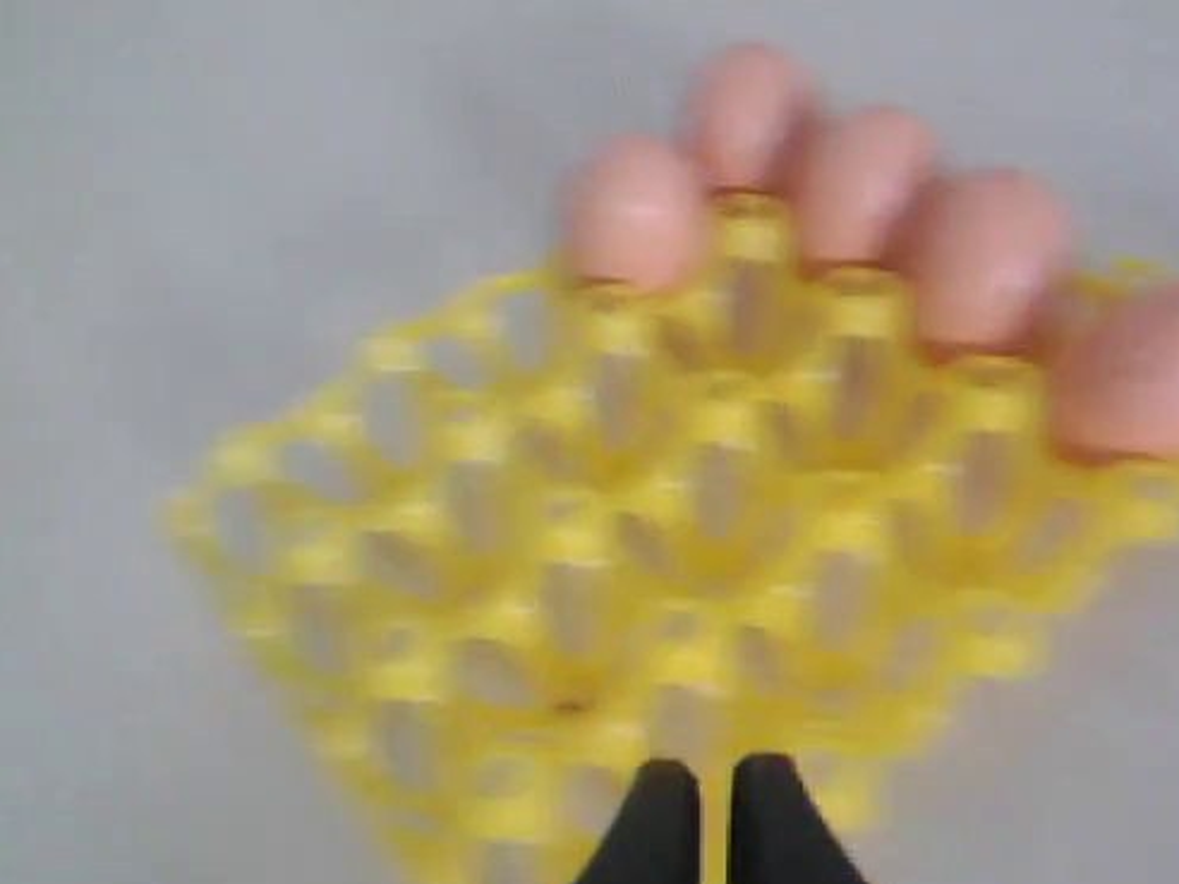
> the brown egg at (633,214), width
0.041 m
> How far back from the lens is the brown egg at (633,214)?
0.327 m
